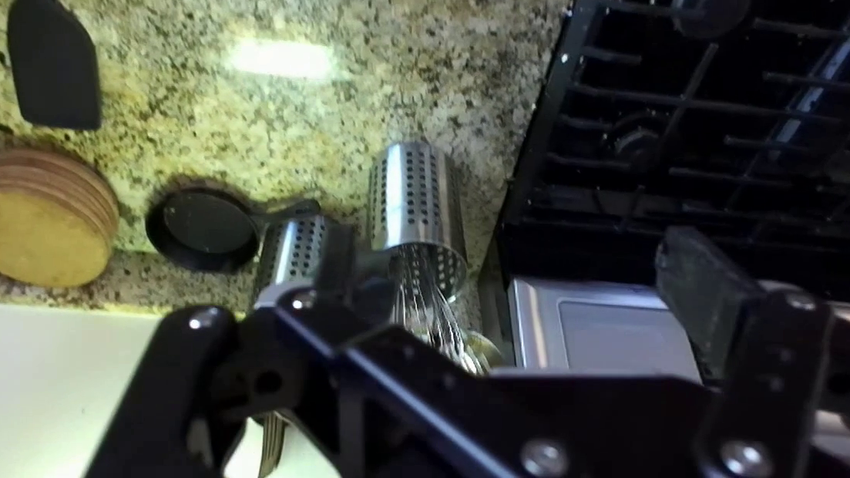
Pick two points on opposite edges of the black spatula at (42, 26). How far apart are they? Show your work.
Real size ≈ 8.2 cm
Opposite edges: (7, 31), (80, 22)
Apparent size = sqrt((80 - 7)^2 + (31 - 22)^2) = 74 px
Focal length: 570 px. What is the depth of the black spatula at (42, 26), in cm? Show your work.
Depth = focal length * real size / apparent size = 570 * 8.2 / 74 = 63.2 cm
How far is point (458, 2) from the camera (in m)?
0.619
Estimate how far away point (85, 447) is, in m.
0.663
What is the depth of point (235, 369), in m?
0.108
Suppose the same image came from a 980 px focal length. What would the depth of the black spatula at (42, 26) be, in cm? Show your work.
Depth = focal length * real size / apparent size = 980 * 8.2 / 74 = 108.6 cm
